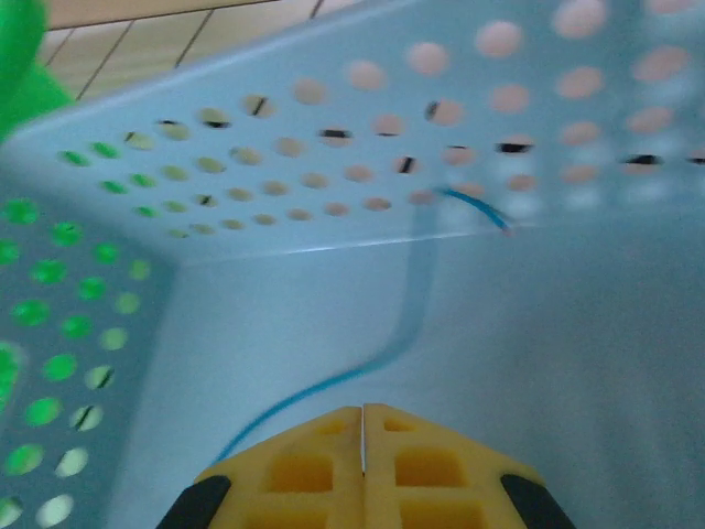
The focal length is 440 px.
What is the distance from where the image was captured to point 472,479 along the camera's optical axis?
0.062 metres

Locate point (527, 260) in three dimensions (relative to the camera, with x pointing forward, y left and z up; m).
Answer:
(0.131, -0.053, 0.003)

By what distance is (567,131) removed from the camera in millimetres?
105

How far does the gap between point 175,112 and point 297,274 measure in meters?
0.071

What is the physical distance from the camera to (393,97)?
0.339 ft

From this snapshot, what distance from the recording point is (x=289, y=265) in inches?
6.65

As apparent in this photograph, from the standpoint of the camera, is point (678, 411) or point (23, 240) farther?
point (23, 240)

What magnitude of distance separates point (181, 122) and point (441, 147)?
0.235ft

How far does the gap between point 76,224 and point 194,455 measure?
0.091 meters

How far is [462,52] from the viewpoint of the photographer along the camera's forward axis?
0.091m

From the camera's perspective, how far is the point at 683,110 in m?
0.096

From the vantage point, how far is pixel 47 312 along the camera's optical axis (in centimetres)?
14.6

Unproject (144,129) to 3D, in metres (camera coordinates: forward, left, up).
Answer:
(0.125, 0.060, 0.040)

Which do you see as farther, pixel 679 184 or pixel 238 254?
pixel 238 254

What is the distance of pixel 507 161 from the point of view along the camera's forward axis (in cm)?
11.7

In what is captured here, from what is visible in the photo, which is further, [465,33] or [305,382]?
[305,382]

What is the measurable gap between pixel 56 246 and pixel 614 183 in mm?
176

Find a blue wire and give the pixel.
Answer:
(331,379)
